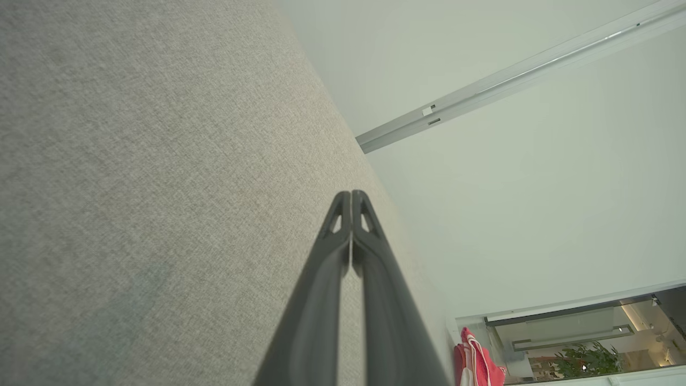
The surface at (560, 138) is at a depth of 26.3 inches.
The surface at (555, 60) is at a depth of 22.8 inches.
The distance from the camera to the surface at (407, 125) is 29.7 inches.
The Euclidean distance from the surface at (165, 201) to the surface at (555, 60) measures 30.8 inches.
